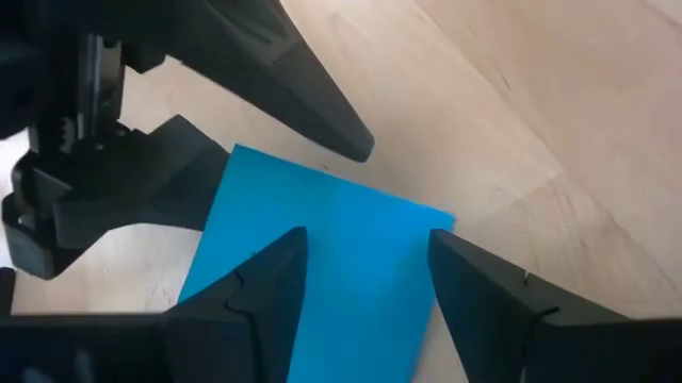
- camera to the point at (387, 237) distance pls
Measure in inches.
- Around 4.4 in.
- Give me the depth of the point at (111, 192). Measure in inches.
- I'd estimate 4.3 in.
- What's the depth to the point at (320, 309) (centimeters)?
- The camera is 11.0 cm from the point at (320, 309).
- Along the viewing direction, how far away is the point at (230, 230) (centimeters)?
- I'd say 11.0 cm.
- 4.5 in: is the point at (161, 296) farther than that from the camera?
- Yes.
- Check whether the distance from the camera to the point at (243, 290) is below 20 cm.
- Yes.
